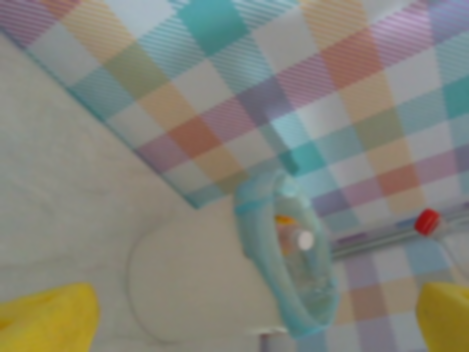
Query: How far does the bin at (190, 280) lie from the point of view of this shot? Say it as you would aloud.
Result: four hundred seventy-nine millimetres
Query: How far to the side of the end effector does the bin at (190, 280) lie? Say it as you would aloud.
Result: left ninety-six millimetres
